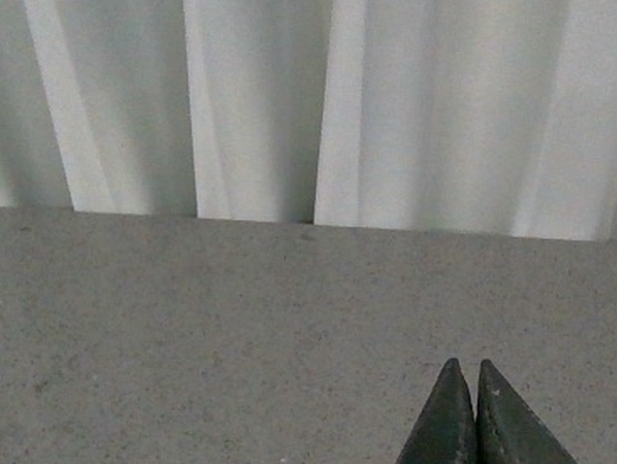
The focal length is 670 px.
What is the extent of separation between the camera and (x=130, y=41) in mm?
650

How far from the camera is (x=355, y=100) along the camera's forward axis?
0.607 meters

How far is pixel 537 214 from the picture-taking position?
0.641 m

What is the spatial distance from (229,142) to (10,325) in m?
0.245

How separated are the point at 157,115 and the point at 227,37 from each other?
134mm

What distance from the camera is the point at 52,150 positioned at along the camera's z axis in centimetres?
72.8

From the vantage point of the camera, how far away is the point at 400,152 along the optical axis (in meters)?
0.637

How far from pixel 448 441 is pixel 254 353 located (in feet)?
1.486

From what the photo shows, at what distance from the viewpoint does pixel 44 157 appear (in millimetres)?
740

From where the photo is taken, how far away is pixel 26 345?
0.548 meters

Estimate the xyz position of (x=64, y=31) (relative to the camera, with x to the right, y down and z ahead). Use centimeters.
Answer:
(-20.8, -17.3, 61.1)

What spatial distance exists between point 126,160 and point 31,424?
303 millimetres

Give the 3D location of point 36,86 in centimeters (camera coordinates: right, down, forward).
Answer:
(-26.1, -14.1, 68.9)

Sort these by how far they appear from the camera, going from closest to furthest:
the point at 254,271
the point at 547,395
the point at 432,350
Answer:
the point at 547,395 < the point at 432,350 < the point at 254,271

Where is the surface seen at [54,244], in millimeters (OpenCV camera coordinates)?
(-243, 13, 684)

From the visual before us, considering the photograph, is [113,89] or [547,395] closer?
[547,395]

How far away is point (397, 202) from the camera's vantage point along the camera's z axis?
0.669 meters

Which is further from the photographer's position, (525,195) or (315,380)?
(525,195)

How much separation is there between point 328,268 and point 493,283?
0.495 ft

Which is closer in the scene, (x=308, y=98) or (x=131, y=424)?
(x=131, y=424)

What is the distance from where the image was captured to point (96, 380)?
0.506m

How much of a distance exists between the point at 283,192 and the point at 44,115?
0.816 feet

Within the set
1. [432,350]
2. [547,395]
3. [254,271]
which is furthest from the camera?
[254,271]
